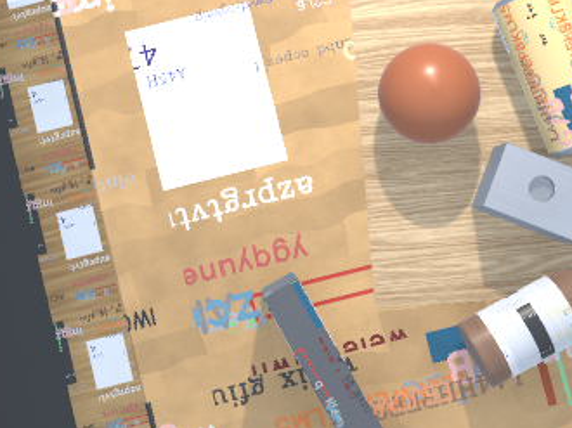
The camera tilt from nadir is 1 deg.
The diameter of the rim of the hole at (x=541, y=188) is 1.9 centimetres.
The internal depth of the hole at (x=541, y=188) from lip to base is 0.7 centimetres.
